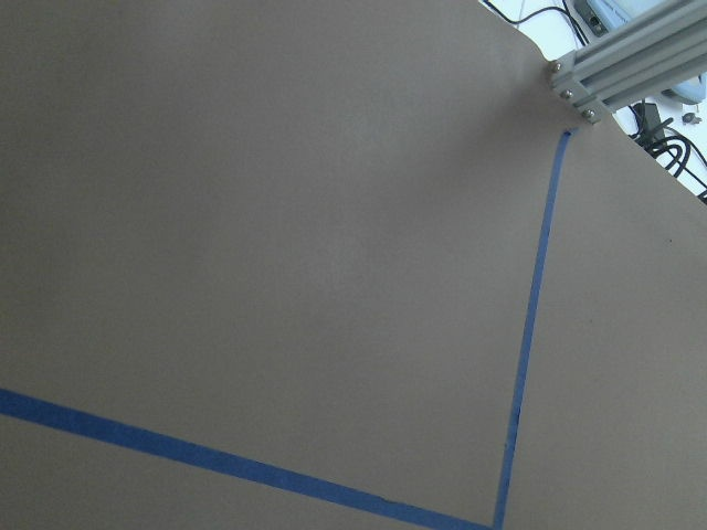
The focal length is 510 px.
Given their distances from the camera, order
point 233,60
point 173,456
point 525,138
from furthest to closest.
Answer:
1. point 525,138
2. point 233,60
3. point 173,456

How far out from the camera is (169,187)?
0.892 ft

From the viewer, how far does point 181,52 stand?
11.33 inches

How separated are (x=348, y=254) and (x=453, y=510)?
0.591 feet

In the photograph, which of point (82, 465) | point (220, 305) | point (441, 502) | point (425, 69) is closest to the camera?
point (82, 465)

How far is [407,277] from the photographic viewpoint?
1.133 ft

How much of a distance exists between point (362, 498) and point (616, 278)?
0.318 meters

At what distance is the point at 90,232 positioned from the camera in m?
0.248

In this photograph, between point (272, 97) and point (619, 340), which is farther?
point (619, 340)

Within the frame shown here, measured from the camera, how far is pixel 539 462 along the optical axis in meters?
0.382

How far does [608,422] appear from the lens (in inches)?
16.91

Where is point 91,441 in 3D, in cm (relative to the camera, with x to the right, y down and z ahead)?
(-12.0, 7.9, 23.4)

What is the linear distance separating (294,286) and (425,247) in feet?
0.347

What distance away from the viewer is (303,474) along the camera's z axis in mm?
285

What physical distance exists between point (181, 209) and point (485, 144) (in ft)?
0.811

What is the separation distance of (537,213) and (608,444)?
20.0 cm

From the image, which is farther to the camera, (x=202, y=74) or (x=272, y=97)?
(x=272, y=97)

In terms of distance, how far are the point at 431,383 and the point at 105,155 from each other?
236 millimetres

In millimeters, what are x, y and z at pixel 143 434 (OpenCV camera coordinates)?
(-101, 80, 246)

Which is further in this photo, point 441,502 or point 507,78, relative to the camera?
point 507,78

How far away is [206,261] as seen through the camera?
0.276m

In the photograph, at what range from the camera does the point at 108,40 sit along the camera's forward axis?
0.879 feet

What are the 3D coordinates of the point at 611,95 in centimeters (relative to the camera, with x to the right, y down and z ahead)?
(22.6, -15.2, 45.1)
